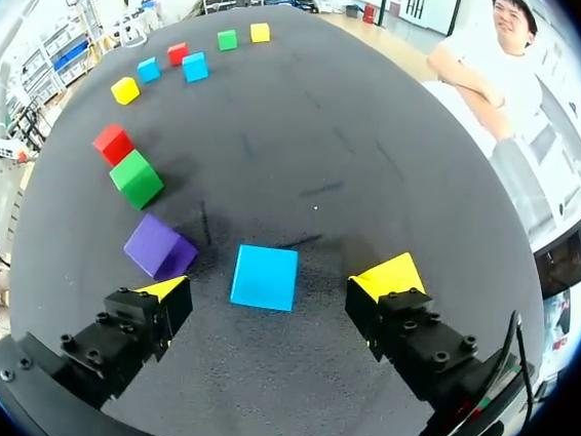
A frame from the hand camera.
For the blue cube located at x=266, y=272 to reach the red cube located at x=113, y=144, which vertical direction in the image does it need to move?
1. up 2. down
1
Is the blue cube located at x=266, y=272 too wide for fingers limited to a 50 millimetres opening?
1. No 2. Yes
1
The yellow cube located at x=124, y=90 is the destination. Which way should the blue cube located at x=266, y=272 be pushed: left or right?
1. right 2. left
2
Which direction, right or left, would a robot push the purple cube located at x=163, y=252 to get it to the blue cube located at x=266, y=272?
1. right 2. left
1
